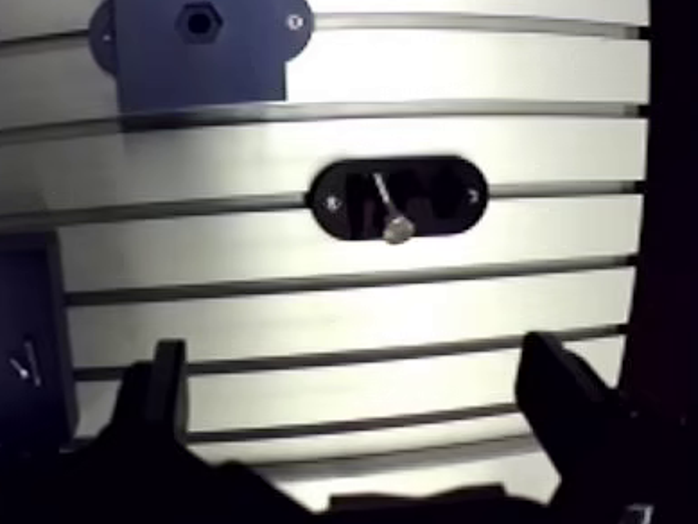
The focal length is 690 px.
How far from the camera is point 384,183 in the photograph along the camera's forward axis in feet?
1.25

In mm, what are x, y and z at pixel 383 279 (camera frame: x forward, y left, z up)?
(416, -20, -10)

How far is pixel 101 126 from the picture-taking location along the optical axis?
14.09 inches

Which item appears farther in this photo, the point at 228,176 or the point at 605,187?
the point at 605,187

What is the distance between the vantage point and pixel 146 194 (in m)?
0.37

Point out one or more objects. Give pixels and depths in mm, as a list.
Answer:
- black oval holder (449,196): 385 mm
- blue block (234,40): 287 mm
- slotted table (375,316): 418 mm
- silvery bolt (399,232): 348 mm

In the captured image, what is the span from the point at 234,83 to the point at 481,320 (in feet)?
0.74

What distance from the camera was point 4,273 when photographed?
361mm

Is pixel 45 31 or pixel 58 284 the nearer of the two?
pixel 45 31

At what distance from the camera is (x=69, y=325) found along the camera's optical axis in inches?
15.07

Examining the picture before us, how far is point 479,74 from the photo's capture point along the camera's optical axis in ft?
1.26

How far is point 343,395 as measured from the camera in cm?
43.1

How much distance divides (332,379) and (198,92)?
0.682 ft

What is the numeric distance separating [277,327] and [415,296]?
8.6 centimetres

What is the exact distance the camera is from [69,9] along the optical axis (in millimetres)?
330

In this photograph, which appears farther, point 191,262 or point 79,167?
point 191,262

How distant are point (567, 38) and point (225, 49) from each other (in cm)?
21.6

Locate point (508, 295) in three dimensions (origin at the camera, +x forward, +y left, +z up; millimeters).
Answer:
(431, -102, -21)
